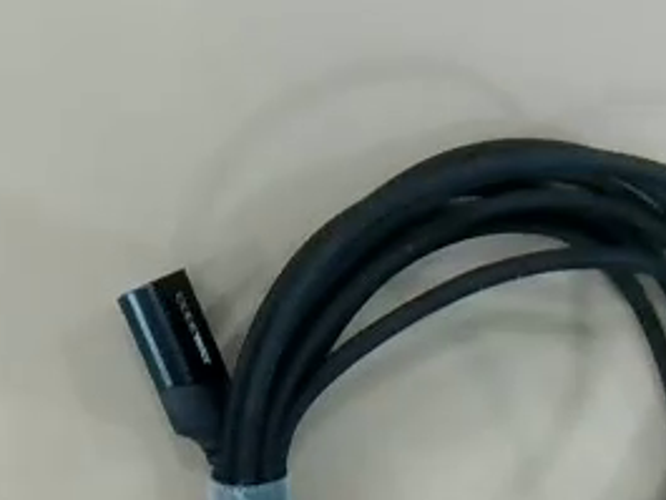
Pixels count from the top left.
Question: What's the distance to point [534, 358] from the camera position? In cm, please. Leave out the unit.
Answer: 19.9

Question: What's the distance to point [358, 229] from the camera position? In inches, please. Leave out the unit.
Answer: 6.7

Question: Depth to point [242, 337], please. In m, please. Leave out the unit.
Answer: 0.189

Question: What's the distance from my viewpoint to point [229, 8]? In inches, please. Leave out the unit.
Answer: 7.3

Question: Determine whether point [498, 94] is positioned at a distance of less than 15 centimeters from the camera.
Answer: nope

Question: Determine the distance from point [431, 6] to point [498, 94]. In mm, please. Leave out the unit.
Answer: 23

